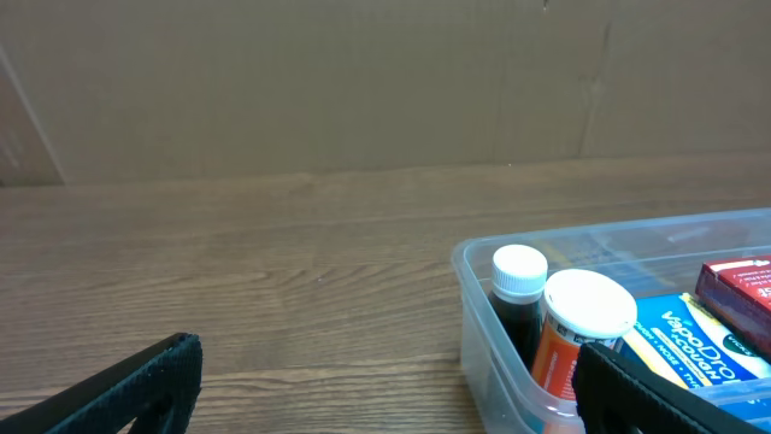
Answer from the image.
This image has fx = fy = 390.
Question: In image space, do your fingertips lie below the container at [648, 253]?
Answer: yes

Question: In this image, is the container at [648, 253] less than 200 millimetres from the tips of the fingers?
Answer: no

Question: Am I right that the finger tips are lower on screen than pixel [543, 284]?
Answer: yes

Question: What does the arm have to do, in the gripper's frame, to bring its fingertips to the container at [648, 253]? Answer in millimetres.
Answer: 196 right; 79 down; 179 forward

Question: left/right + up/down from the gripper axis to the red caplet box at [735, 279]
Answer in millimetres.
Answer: 242 right; 84 down

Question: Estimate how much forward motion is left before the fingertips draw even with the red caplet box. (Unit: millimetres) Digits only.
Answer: 153

